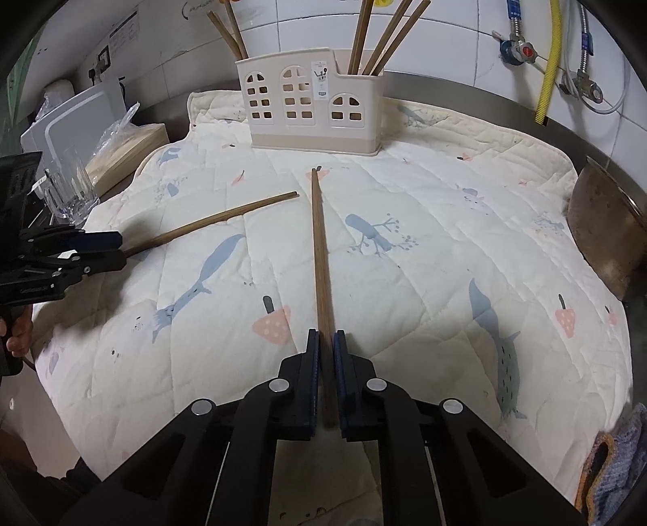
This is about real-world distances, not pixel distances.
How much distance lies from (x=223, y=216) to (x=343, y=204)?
108mm

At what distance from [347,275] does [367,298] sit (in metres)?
0.022

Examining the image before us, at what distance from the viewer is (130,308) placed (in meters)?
0.147

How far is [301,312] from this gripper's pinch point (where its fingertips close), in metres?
0.023

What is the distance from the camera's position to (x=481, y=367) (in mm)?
109

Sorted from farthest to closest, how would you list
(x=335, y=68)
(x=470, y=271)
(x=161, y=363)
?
(x=335, y=68)
(x=470, y=271)
(x=161, y=363)

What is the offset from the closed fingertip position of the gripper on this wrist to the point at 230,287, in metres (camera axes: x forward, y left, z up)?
(0.026, 0.062, 0.028)

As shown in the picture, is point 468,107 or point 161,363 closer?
point 161,363

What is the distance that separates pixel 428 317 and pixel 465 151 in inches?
11.94

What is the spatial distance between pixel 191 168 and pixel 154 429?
0.337 metres

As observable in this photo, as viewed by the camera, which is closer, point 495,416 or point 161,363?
point 495,416

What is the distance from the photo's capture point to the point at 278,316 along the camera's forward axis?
14.0 centimetres

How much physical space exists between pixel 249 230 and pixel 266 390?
150 millimetres

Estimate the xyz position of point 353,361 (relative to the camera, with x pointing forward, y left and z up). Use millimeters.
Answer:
(92, -12, -34)

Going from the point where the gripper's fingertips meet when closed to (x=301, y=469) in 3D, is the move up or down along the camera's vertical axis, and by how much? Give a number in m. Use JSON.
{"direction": "down", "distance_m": 0.048}

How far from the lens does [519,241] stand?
17.4 cm

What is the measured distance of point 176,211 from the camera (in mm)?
230

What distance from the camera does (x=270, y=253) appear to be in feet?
0.575

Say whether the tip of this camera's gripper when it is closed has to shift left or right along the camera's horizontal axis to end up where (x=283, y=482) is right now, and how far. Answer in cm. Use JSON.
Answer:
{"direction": "left", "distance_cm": 1.8}

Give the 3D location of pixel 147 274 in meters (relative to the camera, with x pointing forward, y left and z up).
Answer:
(0.169, 0.145, 0.000)

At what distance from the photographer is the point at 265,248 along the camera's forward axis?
179mm

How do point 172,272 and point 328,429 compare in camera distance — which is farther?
point 172,272

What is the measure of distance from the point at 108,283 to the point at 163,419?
14.7cm

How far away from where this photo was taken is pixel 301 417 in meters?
0.063

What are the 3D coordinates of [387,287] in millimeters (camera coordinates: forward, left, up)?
(149, -40, -8)

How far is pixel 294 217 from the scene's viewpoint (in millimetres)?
203

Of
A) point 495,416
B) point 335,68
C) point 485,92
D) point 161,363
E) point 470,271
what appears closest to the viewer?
point 495,416
